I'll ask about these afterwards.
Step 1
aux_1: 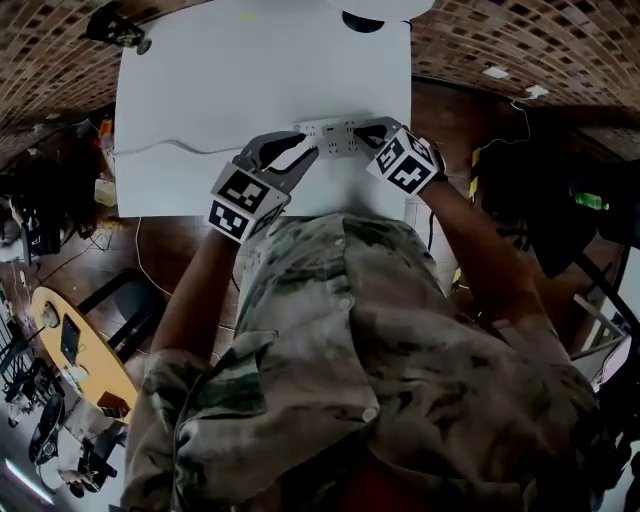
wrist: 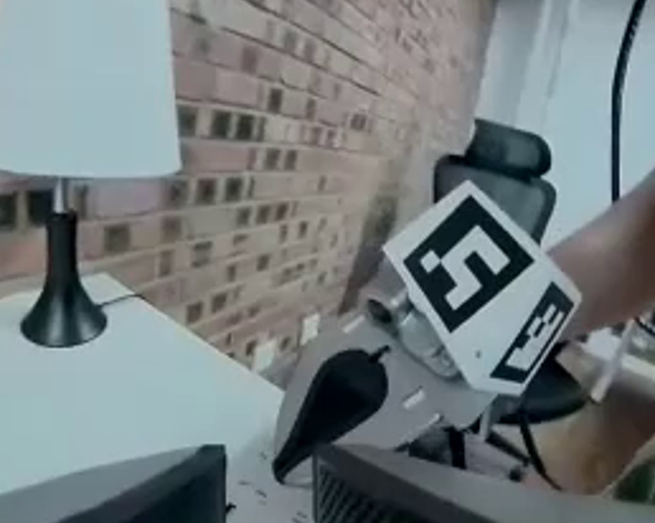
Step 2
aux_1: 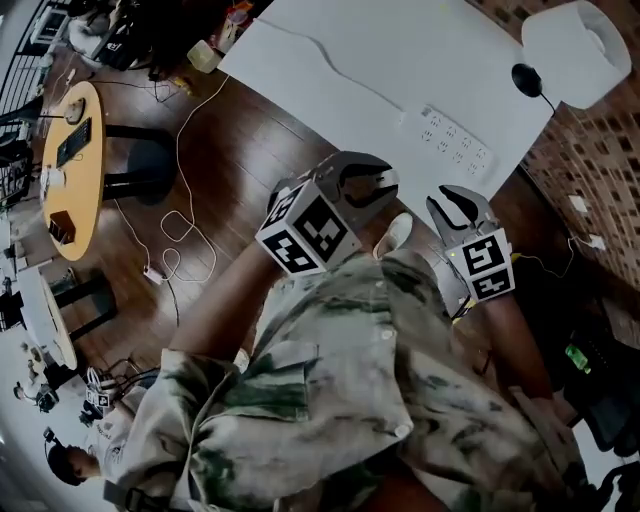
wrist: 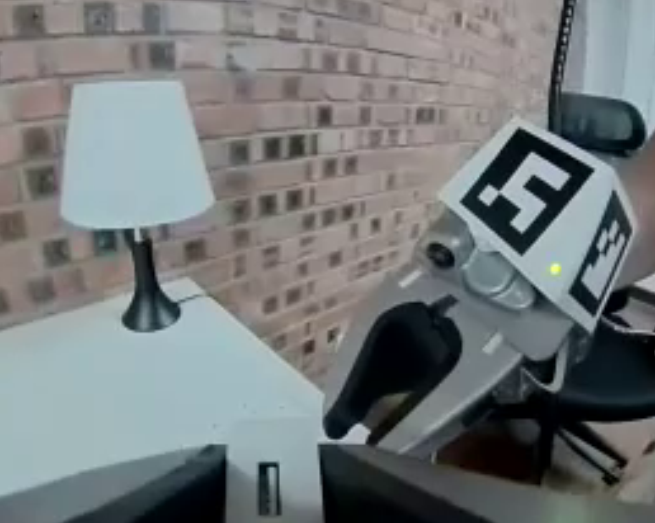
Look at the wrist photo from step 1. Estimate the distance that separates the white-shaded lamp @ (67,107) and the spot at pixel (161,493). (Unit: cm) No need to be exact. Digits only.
26
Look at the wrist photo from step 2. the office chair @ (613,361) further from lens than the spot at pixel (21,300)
Yep
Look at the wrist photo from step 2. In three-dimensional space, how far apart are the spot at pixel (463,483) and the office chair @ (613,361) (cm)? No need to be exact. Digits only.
120
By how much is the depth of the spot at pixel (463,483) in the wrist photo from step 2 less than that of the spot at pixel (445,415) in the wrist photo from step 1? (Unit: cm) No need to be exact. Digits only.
10
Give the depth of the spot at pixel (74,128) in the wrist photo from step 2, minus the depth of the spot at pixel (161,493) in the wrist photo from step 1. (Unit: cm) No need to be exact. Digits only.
30
